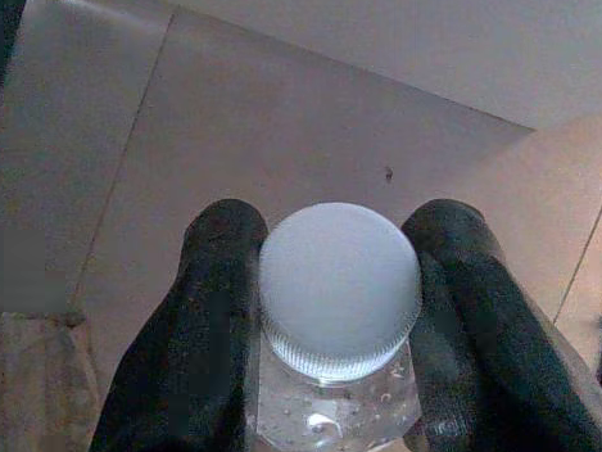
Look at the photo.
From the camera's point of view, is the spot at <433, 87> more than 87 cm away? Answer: no
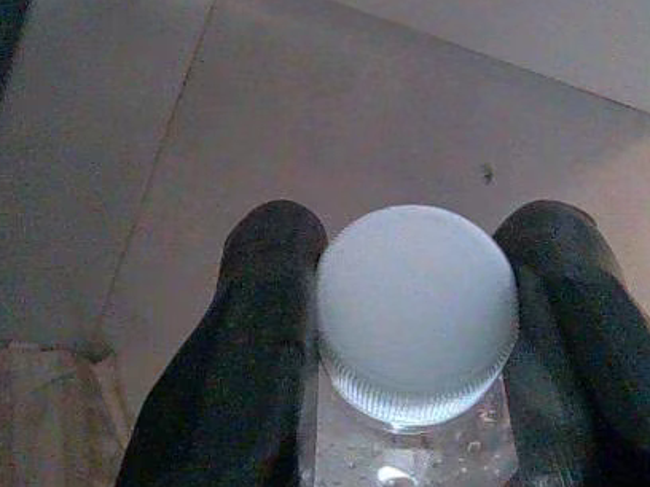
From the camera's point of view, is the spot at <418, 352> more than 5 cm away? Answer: yes
